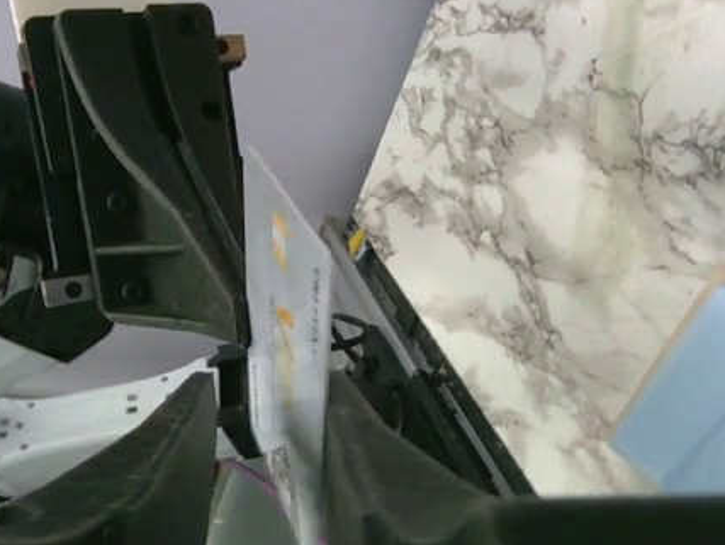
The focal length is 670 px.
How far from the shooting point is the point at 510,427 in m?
0.422

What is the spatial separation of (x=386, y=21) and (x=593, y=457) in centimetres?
47.6

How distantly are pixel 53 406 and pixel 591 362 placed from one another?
36.4cm

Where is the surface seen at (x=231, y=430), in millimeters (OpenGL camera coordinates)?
(-90, -109, -451)

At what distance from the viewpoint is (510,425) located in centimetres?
42.2

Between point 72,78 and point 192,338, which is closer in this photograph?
point 72,78

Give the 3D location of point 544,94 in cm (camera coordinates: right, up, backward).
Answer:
(11.8, 11.7, -45.5)

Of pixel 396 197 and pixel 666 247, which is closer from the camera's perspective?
pixel 666 247

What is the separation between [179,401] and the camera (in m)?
0.115

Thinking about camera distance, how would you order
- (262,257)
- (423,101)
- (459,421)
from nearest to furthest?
(262,257), (459,421), (423,101)

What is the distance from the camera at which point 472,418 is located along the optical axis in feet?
1.502

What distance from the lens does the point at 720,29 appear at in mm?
342

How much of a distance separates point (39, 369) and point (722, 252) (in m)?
0.360

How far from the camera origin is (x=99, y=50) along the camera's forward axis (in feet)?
0.661

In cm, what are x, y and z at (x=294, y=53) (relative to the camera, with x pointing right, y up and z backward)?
(-6.8, 21.6, -66.1)

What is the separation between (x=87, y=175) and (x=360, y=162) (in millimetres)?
548

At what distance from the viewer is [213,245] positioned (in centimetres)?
17.4

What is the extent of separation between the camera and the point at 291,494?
142mm

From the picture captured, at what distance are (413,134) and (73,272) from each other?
0.435m

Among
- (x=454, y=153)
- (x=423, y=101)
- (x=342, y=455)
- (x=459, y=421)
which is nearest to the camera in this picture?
(x=342, y=455)

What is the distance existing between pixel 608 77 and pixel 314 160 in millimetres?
372

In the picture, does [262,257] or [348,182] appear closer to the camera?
[262,257]

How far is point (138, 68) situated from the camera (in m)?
0.206
